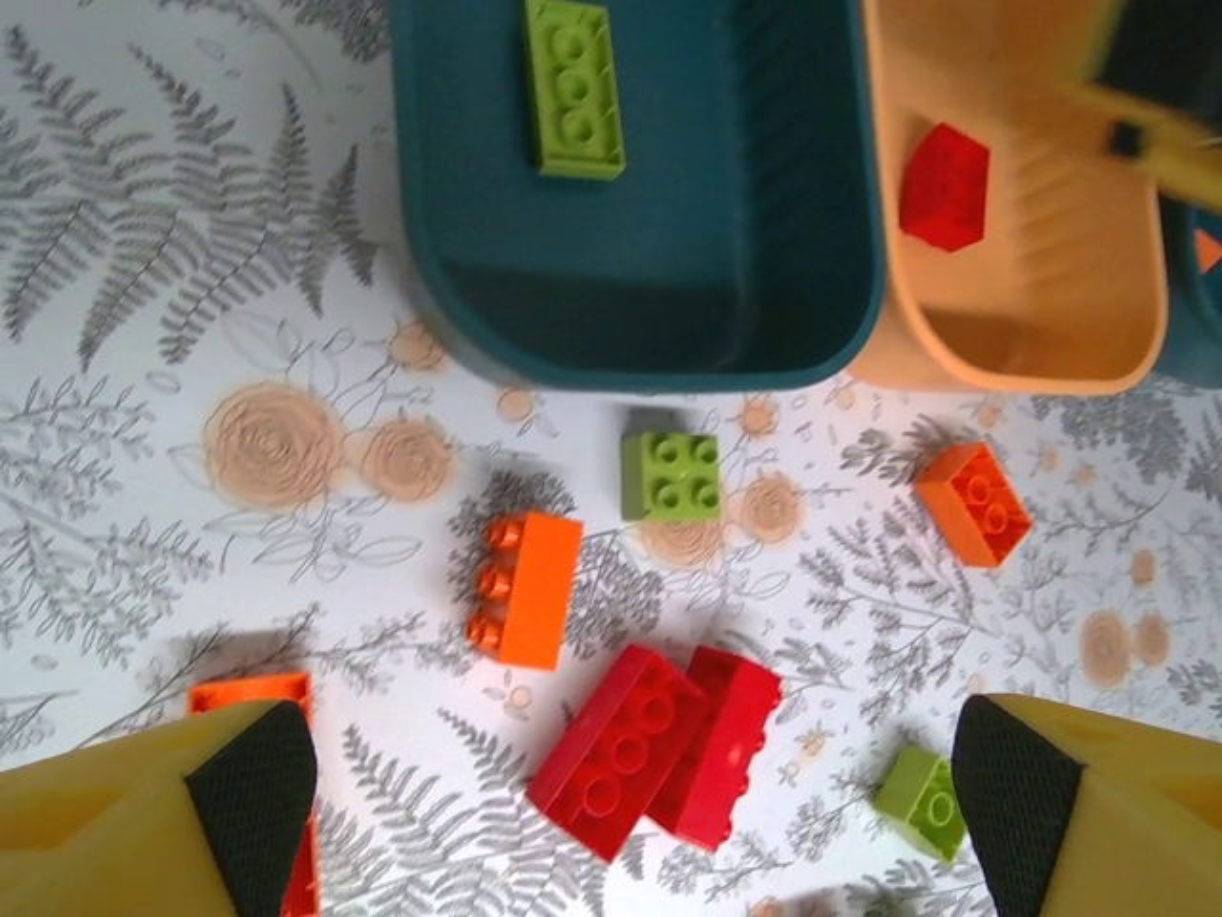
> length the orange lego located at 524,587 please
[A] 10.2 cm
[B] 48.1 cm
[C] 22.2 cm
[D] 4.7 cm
D
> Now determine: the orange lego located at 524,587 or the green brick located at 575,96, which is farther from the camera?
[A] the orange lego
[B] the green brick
B
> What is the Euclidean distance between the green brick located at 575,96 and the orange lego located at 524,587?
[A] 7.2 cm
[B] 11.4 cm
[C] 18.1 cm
C
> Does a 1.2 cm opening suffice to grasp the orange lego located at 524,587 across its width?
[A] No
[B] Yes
A
